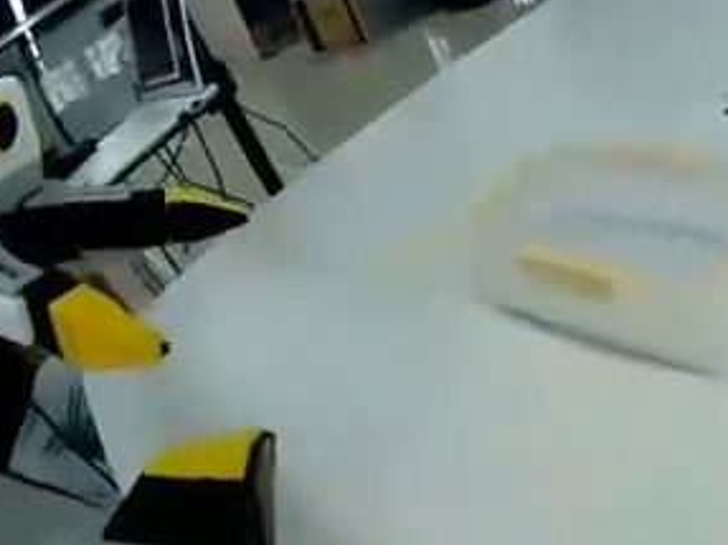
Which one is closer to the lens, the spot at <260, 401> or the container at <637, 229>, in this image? The closer one is the container at <637, 229>.
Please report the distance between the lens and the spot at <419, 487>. 28.4 cm, roughly.
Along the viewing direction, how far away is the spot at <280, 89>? Roughly 461.5 cm.
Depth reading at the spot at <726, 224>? 30.3 cm, roughly.
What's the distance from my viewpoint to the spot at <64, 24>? About 479.2 cm.
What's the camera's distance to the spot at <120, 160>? It's 69.6 cm away.
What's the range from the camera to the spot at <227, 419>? Approximately 40.7 cm.
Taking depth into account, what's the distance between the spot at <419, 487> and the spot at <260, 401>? It comes to 16.4 cm.
